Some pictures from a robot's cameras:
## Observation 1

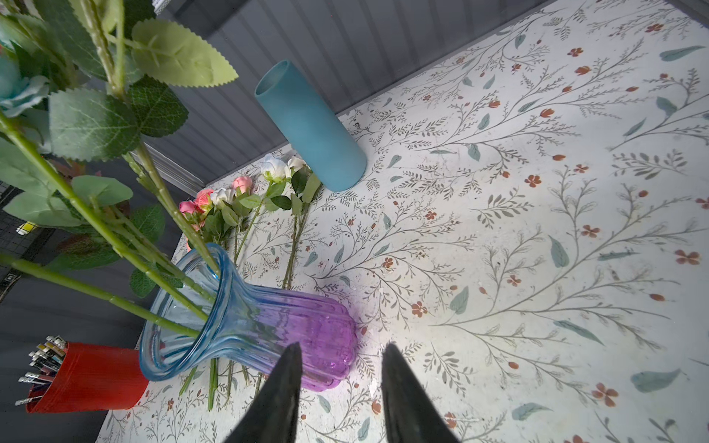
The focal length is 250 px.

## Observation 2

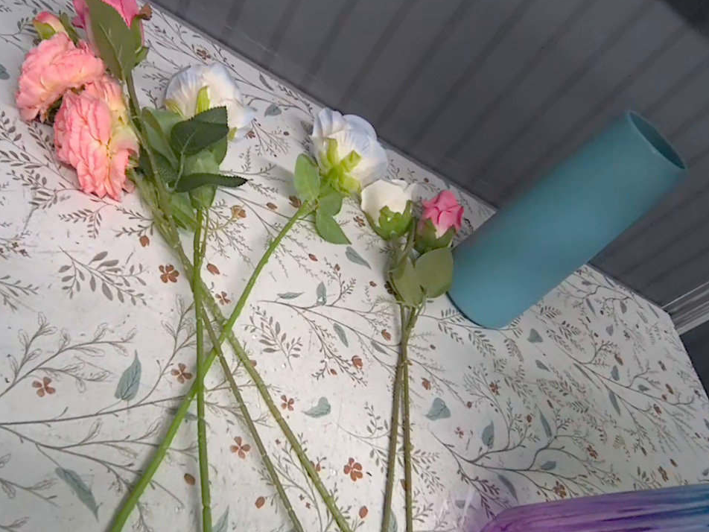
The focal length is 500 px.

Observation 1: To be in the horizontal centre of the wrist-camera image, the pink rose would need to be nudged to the right.
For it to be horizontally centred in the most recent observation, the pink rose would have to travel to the right.
